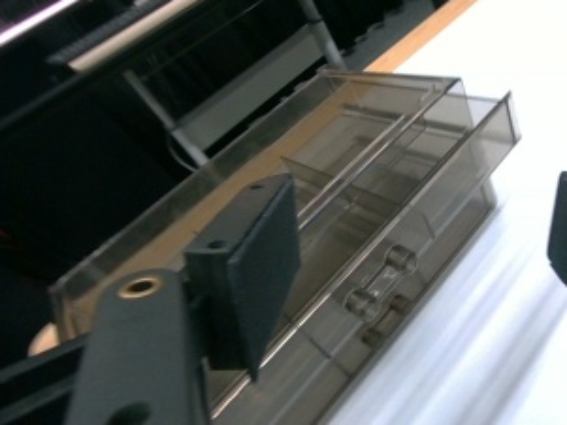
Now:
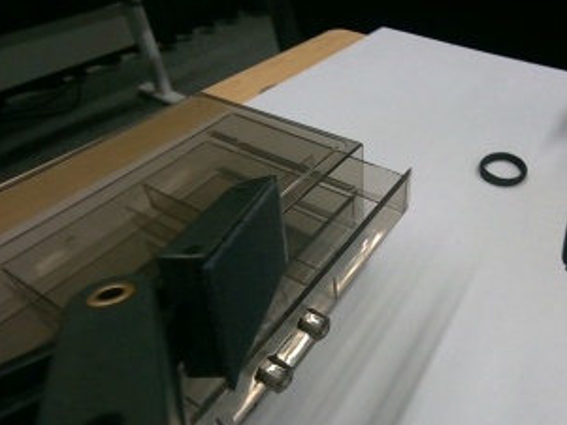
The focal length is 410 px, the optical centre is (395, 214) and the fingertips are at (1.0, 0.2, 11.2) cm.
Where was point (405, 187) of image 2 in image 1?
[507, 114]
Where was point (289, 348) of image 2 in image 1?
[379, 283]
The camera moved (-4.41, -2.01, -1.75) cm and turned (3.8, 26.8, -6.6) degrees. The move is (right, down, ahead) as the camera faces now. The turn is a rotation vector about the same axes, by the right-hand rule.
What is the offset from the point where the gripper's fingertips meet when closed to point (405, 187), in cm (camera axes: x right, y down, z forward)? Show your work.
In image 1: (507, 114)
Lens distortion: small
With the camera's turn undone = (507, 114) rotated by (-3.8, -26.8, 6.6) degrees = (321, 147)
Disparity in x = 321 - 405 = -84 px
Pixels from centre = 321 - 395 = -74 px
Depth = (focal length · move right - pixels from centre · move ahead) / disparity = (410 · (-4.41) - (-74) · (-1.75)) / (-84) = (-1808.1 - 129.5) / (-84) = -1937.6 / (-84) = 23.1 cm
Right of the camera = (x - centre x) · depth / focal length = (405 - 395) · 23.1 / 410 = 0.6 cm
Down from the camera = (y - centre y) · depth / focal length = (187 - 214) · 23.1 / 410 = -1.5 cm
From the fingertips = (right, down, depth) - fingertips = (0.6, -1.5, 23.1) - (1.0, 0.2, 11.2) = (-0.4, -1.7, 11.9) cm
Is that point where the fingertips would close? no
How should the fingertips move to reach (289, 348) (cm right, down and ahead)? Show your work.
In image 1: (379, 283)
Lens distortion: small
With the camera's turn undone = (379, 283) rotated by (-3.8, -26.8, 6.6) degrees = (154, 309)
Disparity in x = 154 - 289 = -135 px
Pixels from centre = 154 - 395 = -241 px
Depth = (focal length · move right - pixels from centre · move ahead) / disparity = (410 · (-4.41) - (-241) · (-1.75)) / (-135) = (-1808.1 - 421.75) / (-135) = -2229.85 / (-135) = 16.5 cm
Right of the camera = (x - centre x) · depth / focal length = (289 - 395) · 16.5 / 410 = -4.3 cm
Down from the camera = (y - centre y) · depth / focal length = (348 - 214) · 16.5 / 410 = 5.4 cm
From the fingertips = (right, down, depth) - fingertips = (-4.3, 5.4, 16.5) - (1.0, 0.2, 11.2) = (-5.3, 5.2, 5.3) cm
Is that point where the fingertips would close? no
